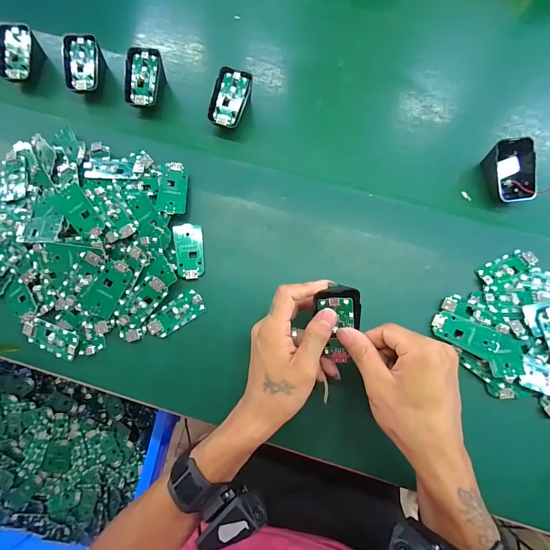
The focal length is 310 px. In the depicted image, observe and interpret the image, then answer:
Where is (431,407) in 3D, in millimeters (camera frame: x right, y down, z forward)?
(115, 98, 227)

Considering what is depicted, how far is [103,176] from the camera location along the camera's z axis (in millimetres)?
351

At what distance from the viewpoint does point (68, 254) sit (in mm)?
327

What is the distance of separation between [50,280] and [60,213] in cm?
7.6

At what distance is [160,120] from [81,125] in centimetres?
10.2

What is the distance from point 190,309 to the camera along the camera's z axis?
1.130 feet

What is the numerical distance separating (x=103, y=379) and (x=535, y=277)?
1.591 ft

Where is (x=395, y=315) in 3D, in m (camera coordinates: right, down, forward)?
(0.134, 0.045, 0.343)

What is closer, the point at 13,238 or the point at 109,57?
the point at 13,238

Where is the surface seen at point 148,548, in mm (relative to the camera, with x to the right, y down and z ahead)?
(-114, 247, 278)

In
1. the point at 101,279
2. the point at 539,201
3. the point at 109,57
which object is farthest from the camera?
the point at 109,57

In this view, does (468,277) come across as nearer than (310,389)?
No

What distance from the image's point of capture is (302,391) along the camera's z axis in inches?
10.43

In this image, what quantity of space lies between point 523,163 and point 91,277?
1.659 ft

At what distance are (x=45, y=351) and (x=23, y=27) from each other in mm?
422

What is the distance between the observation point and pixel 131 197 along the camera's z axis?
1.145 ft

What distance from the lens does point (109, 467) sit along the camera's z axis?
0.619 m

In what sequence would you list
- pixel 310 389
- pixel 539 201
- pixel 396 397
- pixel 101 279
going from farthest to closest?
pixel 539 201 > pixel 101 279 > pixel 310 389 > pixel 396 397

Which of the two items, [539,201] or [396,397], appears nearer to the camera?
[396,397]

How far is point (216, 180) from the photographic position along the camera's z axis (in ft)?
1.228

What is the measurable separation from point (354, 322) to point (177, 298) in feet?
0.633

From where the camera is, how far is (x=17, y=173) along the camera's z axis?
37.5 cm

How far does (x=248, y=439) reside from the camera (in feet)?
0.875
